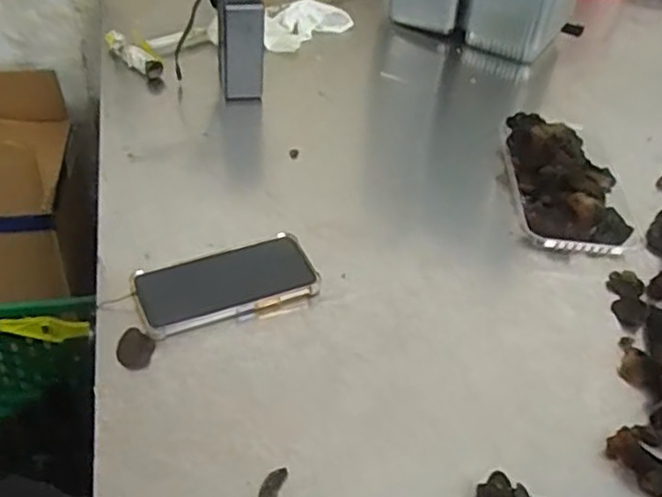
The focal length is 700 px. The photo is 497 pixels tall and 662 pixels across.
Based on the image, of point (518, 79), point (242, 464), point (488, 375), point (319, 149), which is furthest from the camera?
point (518, 79)

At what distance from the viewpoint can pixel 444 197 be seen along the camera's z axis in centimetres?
118.8

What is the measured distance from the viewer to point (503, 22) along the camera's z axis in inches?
41.05

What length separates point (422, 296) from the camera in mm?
674

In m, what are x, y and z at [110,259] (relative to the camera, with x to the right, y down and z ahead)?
(-0.216, 0.011, 0.679)

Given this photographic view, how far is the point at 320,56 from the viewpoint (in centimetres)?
103.7

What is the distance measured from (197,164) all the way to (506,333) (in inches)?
15.55

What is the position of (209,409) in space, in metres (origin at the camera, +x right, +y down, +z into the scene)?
(-0.098, 0.129, 0.558)

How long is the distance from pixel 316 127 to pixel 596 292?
392 millimetres

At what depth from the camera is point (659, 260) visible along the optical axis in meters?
0.734

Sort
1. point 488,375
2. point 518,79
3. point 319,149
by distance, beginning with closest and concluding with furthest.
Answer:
point 488,375 → point 319,149 → point 518,79

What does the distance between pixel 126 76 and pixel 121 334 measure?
1.580 ft

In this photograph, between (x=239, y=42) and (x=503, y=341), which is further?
(x=239, y=42)

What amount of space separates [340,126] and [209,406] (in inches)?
19.74

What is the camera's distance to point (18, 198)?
113.2 centimetres

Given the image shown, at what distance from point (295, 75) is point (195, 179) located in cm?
26.5

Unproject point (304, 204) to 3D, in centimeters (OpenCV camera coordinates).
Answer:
(-2.9, -4.8, 76.1)

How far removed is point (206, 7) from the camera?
3.101ft

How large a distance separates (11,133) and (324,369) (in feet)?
3.513

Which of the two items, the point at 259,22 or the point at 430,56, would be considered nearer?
the point at 259,22

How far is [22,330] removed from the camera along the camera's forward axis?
94.5 centimetres

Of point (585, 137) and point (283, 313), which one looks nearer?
point (283, 313)

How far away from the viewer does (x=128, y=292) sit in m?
0.643
